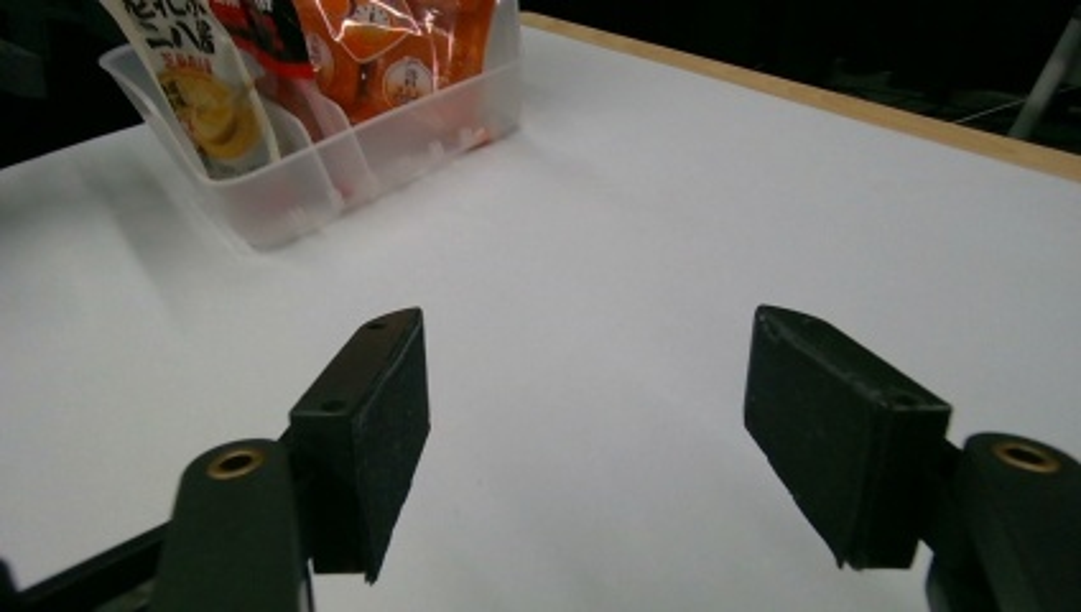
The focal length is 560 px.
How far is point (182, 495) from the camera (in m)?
0.06
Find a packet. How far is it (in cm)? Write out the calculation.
Position in the image: (182, 44)
Edge pixels: (164, 95), (238, 49)
Size in pixels = sqrt((238 - 164)^2 + (95 - 49)^2) = 87 px
Real size ≈ 4.8 cm
Distance = focal length * real size / size in pixels = 560 * 4.8 / 87 = 30.9 cm
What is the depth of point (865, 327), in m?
0.24
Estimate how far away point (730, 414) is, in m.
0.22
